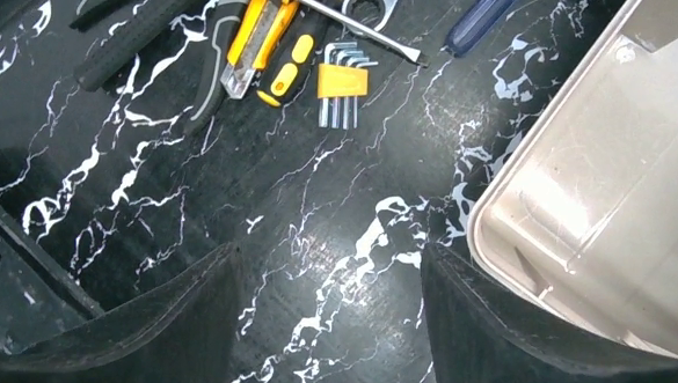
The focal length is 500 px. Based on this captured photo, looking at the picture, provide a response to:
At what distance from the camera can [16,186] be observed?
0.387 meters

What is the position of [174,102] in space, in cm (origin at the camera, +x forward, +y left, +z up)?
(36.3, 11.9, 6.5)

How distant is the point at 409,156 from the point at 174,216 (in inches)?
6.92

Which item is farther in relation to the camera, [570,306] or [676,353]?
[676,353]

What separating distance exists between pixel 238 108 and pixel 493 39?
0.588ft

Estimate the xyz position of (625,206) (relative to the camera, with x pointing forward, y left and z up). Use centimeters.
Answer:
(31.5, -18.0, -1.0)

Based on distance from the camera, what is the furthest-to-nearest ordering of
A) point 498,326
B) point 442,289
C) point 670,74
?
point 670,74, point 442,289, point 498,326

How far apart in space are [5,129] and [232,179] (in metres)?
0.189

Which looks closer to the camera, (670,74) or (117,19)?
(670,74)

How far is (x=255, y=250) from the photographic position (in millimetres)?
360

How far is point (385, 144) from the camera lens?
1.121 feet

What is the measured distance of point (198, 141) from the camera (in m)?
0.362

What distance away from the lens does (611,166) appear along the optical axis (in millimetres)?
315

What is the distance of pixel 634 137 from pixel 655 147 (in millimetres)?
14

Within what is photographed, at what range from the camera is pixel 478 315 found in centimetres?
9.1

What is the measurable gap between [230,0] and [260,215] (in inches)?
5.90

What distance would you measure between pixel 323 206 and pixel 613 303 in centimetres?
20.0

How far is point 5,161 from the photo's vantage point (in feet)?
1.270

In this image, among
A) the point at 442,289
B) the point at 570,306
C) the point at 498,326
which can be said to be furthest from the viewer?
the point at 570,306

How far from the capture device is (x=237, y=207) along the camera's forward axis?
361 millimetres

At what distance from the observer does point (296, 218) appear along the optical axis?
0.354 m

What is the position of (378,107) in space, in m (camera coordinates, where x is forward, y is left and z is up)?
(0.341, -0.027, 0.057)
